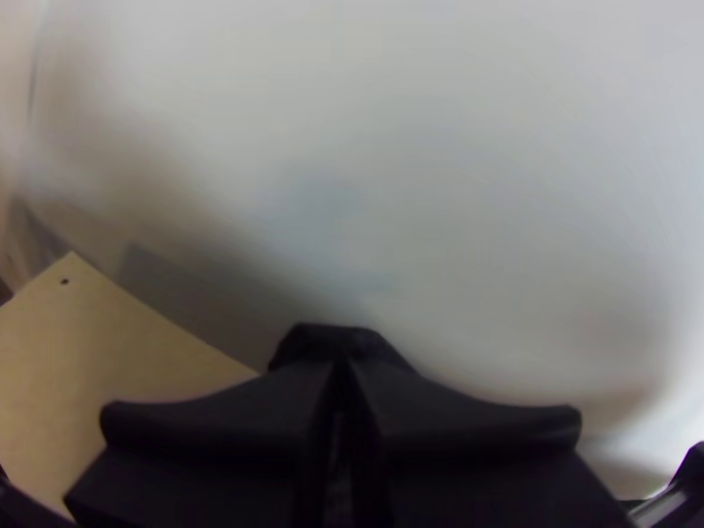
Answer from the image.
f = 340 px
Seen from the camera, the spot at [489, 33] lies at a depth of 172 millimeters.
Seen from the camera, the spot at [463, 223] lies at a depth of 244 millimeters.
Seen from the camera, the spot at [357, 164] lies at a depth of 242 millimeters.
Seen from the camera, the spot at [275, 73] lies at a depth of 219 millimeters.
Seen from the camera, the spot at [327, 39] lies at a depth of 199 millimeters.
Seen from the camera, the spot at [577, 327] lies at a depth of 261 millimeters.
